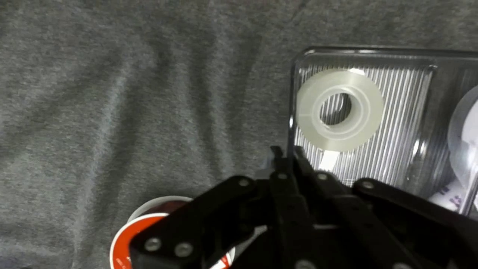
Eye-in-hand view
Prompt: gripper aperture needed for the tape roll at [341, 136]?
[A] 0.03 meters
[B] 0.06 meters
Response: B

